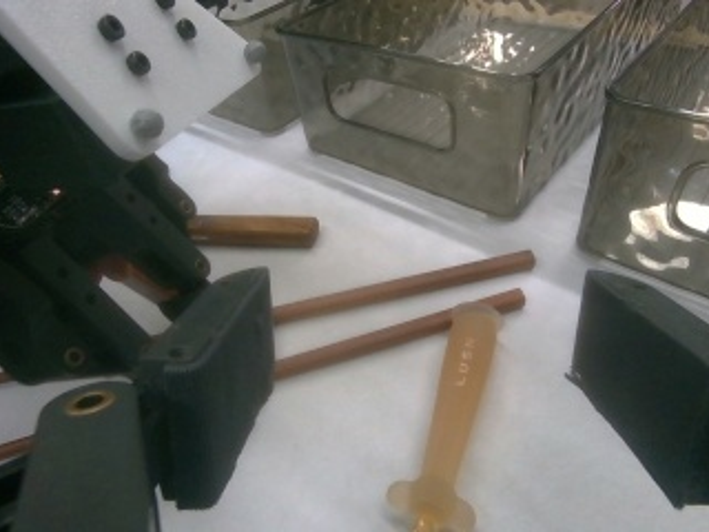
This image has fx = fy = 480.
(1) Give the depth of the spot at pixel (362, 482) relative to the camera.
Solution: That's 16.2cm.
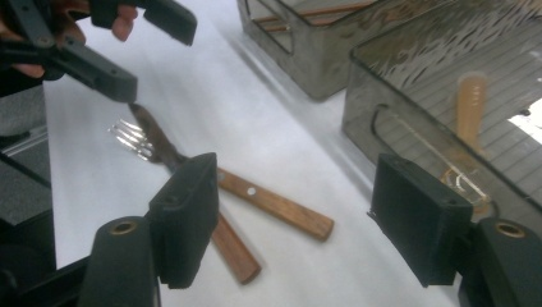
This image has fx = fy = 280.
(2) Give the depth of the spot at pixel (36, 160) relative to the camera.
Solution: That's 107.6cm.
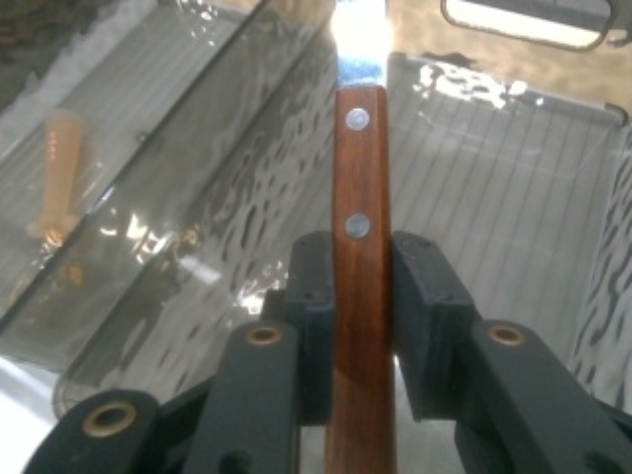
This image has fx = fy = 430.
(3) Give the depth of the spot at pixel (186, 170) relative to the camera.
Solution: That's 19.0cm.
